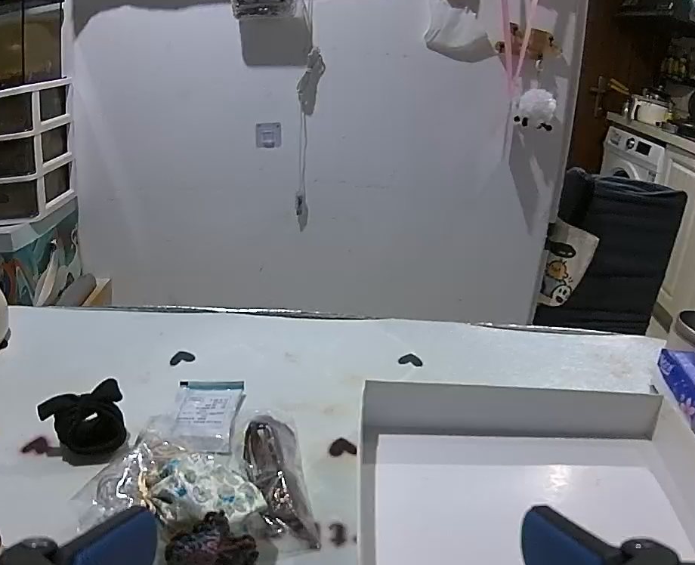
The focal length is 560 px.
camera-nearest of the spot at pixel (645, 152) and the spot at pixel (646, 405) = the spot at pixel (646, 405)
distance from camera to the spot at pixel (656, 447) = 0.496 meters
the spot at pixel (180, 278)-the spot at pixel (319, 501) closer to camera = the spot at pixel (319, 501)
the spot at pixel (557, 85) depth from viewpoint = 1.152 meters
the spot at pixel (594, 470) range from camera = 0.464 meters
